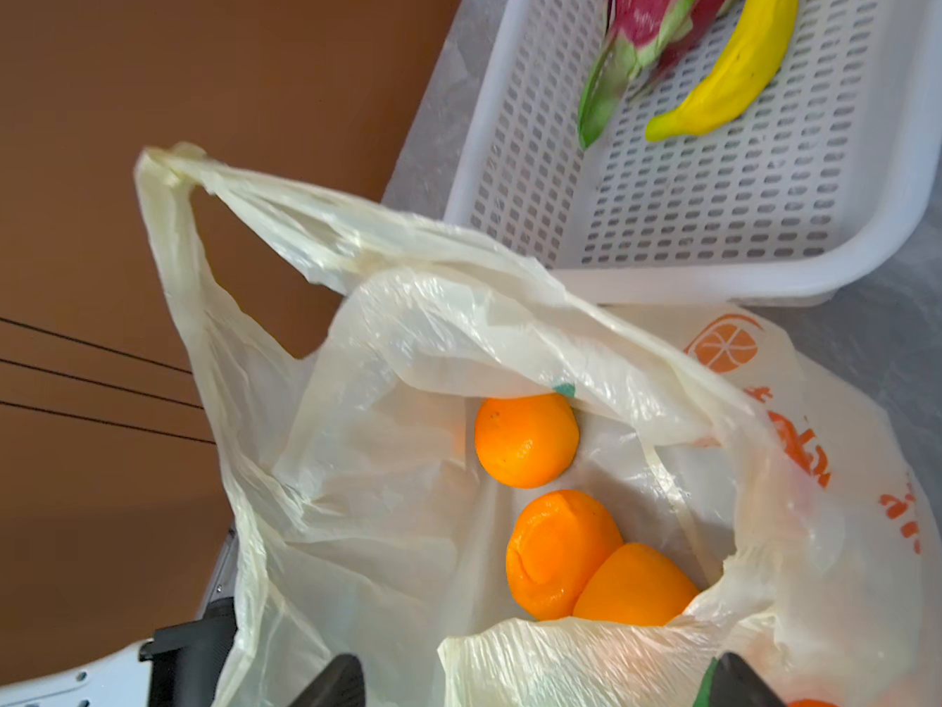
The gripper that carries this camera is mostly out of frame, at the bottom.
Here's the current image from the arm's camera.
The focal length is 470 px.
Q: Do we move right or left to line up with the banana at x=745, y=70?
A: right
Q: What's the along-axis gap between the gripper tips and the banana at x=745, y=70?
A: 29.0 cm
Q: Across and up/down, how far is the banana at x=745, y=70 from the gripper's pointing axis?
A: 13.6 cm right, 13.1 cm up
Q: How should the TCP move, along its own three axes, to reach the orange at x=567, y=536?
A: 2.1 cm right, 9.9 cm down, 15.3 cm forward
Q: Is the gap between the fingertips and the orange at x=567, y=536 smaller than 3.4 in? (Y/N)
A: N
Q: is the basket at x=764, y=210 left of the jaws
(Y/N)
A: N
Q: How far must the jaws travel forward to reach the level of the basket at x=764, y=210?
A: 25.8 cm
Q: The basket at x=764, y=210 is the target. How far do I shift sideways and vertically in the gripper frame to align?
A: 15.0 cm right, 5.6 cm up
